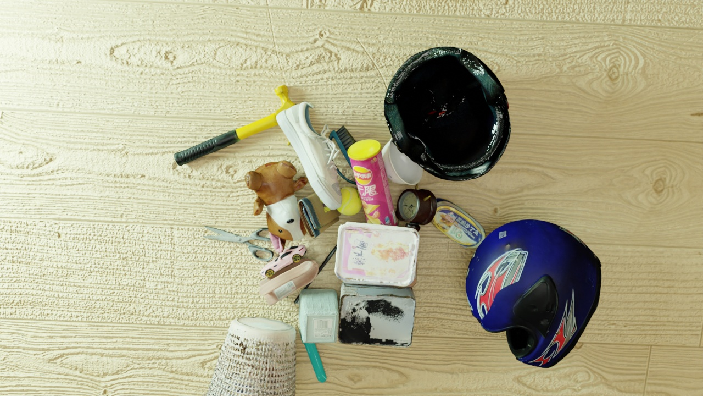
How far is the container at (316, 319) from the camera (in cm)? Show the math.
Edges: (318, 289), (318, 343)
Physical span parallel to the image plane: about 12.4 cm
Apparent span = 343 - 289 = 54 px
Focal length: about 500 px
Distance = focal length * physical span / apparent span = 500 * 12.4 / 54 = 114.8 cm
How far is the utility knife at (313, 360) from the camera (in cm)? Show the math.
Edges: (309, 343), (323, 382)
Physical span parallel to the image plane: about 10.2 cm
Apparent span = sqrt((323 - 309)^2 + (382 - 343)^2) = 41 px
Distance = focal length * physical span / apparent span = 500 * 10.2 / 41 = 124.4 cm
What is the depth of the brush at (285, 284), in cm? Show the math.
Edges: (261, 295), (318, 264)
Physical span parallel to the image plane: about 14.9 cm
Apparent span = sqrt((318 - 261)^2 + (295 - 264)^2) = 65 px
Distance = focal length * physical span / apparent span = 500 * 14.9 / 65 = 114.6 cm
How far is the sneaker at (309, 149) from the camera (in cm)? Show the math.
Edges: (288, 108), (340, 206)
Physical span parallel to the image plane: about 24.0 cm
Apparent span = sqrt((340 - 288)^2 + (206 - 108)^2) = 111 px
Distance = focal length * physical span / apparent span = 500 * 24.0 / 111 = 108.1 cm
